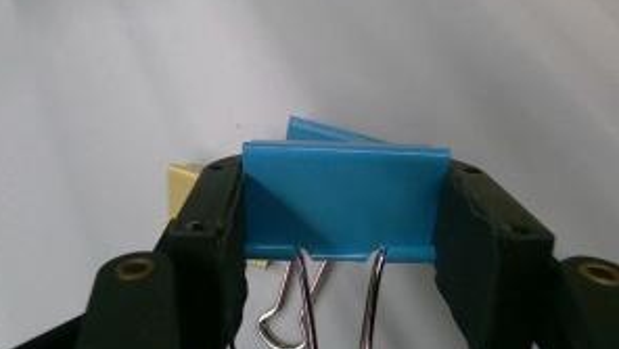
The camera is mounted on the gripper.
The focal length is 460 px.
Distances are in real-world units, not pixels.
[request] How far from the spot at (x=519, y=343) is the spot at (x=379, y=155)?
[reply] 36 mm.
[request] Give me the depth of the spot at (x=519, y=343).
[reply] 70 mm.
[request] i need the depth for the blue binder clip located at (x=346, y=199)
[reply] 81 mm.
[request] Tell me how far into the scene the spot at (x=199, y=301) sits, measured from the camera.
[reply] 66 mm.
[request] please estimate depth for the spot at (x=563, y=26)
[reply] 173 mm.
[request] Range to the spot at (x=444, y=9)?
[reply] 183 mm.
